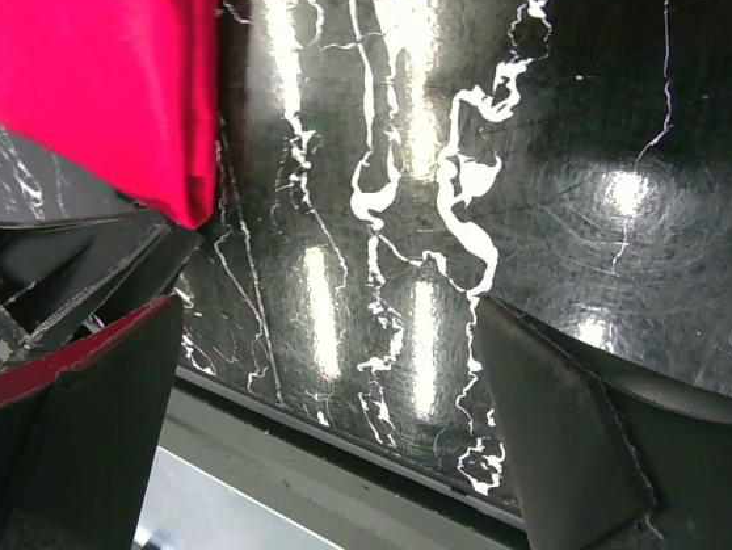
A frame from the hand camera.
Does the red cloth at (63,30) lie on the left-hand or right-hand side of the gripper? Going by the photo, left.
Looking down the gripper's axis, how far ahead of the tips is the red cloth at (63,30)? Approx. 12.7 centimetres.
